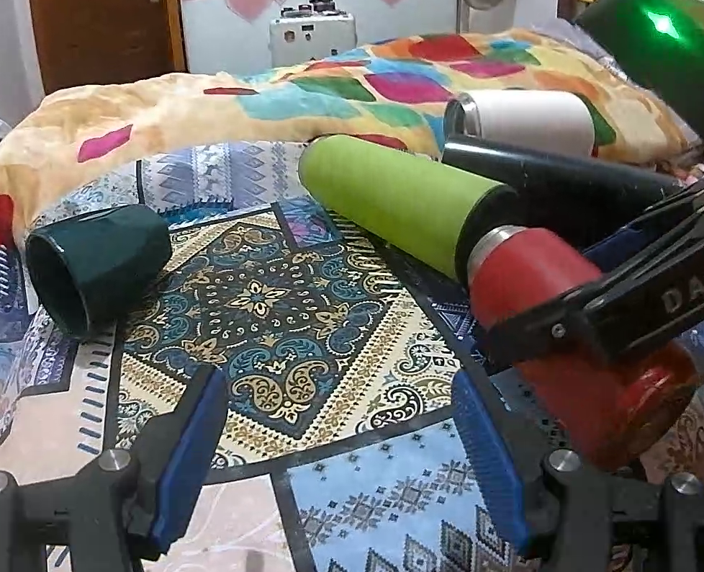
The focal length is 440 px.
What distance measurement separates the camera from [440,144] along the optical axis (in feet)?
2.201

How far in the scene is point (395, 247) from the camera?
1.008ft

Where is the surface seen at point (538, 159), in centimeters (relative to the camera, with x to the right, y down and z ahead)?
(13.1, -8.7, 28.2)

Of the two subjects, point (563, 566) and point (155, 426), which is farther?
point (155, 426)

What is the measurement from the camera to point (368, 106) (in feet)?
2.250

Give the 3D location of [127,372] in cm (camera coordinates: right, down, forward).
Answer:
(-12.2, 4.9, 21.6)

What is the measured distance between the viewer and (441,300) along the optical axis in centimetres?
25.5

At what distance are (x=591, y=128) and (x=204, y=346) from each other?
0.382 meters

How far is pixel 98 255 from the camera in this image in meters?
0.219

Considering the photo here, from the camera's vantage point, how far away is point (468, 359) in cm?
21.6

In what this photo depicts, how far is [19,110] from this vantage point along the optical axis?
1811 mm

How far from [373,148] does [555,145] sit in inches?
7.04

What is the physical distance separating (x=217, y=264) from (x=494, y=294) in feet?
0.651

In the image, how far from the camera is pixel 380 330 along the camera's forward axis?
23.9 cm

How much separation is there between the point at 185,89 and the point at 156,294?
678mm

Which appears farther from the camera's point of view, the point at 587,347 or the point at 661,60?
the point at 587,347

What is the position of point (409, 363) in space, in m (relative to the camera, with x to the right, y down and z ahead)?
(0.029, 0.039, 0.217)

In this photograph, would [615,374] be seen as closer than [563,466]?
No

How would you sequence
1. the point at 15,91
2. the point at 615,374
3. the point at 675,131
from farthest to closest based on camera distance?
1. the point at 15,91
2. the point at 675,131
3. the point at 615,374

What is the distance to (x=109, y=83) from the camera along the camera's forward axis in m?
2.166

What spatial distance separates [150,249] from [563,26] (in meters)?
1.486

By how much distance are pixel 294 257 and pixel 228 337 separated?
0.286ft

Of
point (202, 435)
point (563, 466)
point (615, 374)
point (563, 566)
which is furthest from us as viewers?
point (615, 374)
